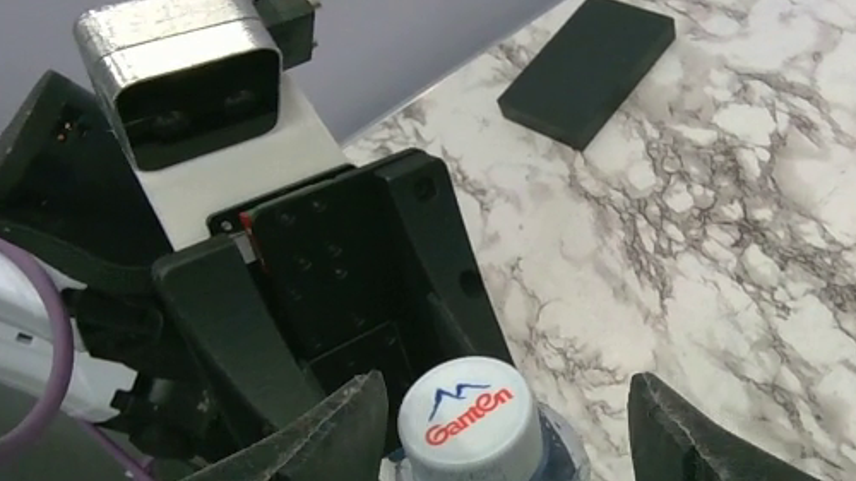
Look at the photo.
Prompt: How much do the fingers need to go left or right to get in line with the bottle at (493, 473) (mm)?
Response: 2mm left.

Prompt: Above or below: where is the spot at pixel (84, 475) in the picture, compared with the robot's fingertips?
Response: Below.

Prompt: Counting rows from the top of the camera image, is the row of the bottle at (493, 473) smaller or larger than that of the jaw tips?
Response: Larger.

